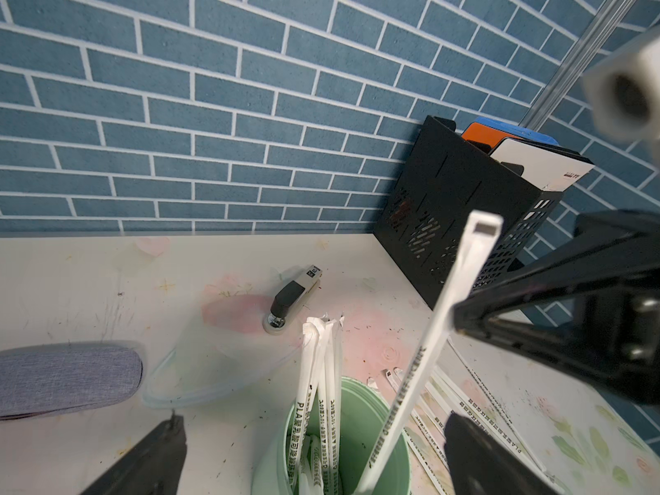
- fingertip approach distance the grey pouch: 5.6 in
- lateral correction for the grey pouch: left
